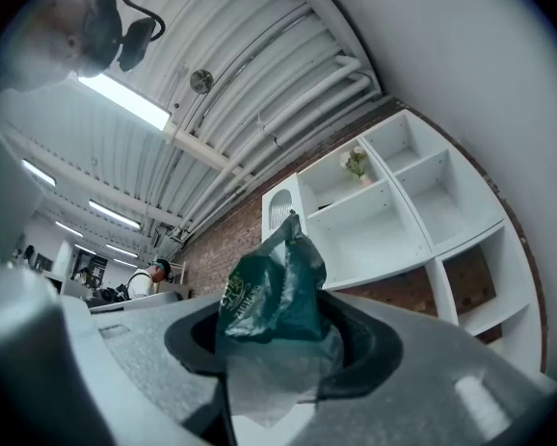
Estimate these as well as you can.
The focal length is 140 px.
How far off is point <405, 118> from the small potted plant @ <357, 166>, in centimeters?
Approximately 40.3 centimeters
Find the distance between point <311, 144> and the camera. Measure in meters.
Approximately 1.391 meters
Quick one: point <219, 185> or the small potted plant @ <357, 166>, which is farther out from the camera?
Point <219, 185>
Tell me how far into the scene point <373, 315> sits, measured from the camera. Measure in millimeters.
Approximately 63 millimeters
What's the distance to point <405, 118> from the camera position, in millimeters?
Approximately 510 millimeters
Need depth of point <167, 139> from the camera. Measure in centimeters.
Approximately 130.3 centimeters
